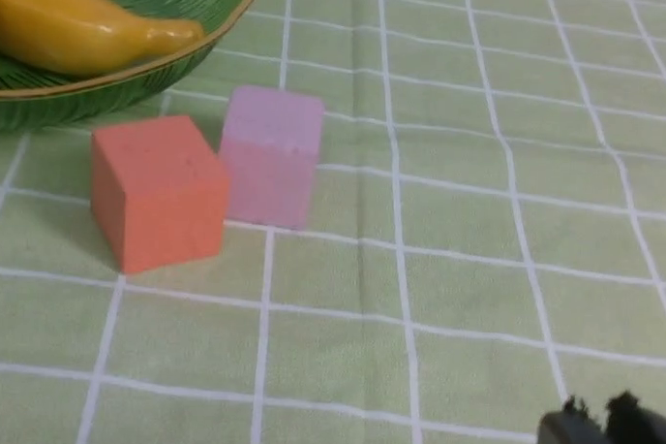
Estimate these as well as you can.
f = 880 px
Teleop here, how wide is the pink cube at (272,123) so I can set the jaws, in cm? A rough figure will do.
About 3 cm
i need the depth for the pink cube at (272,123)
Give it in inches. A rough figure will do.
About 12 in
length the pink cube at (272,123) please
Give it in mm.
About 49 mm
